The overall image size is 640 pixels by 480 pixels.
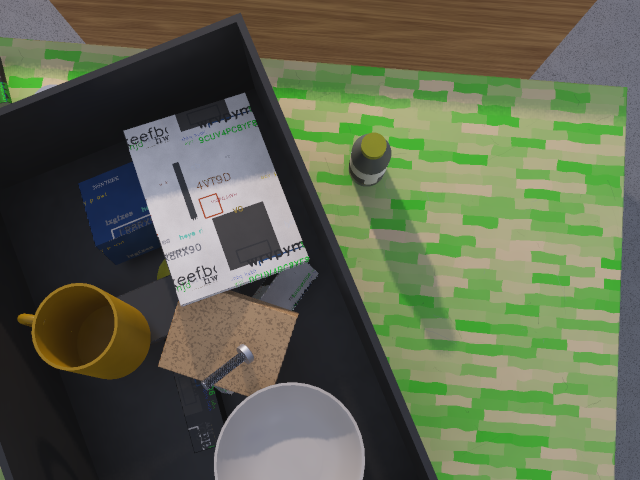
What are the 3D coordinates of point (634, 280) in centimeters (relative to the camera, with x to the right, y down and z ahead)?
(76.0, 9.8, 169.7)

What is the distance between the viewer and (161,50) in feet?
2.475

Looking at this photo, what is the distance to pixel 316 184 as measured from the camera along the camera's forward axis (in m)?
0.961

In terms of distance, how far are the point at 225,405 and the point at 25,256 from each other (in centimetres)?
33.6

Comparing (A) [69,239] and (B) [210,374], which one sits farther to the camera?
(A) [69,239]

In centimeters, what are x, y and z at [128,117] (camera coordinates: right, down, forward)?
(-24.3, -15.6, 89.2)

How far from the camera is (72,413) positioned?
3.003 ft

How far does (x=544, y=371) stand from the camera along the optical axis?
93.2cm

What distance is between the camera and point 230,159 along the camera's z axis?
0.822m

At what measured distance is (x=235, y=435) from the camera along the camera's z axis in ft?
2.580

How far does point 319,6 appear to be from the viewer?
1260mm

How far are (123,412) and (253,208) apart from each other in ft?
1.116

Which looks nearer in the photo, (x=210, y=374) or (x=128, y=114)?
(x=210, y=374)

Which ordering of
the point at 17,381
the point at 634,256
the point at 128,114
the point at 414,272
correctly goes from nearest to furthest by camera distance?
the point at 17,381, the point at 128,114, the point at 414,272, the point at 634,256

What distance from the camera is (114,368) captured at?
74.3 cm

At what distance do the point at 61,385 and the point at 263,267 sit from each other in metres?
0.343

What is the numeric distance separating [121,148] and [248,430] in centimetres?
42.6
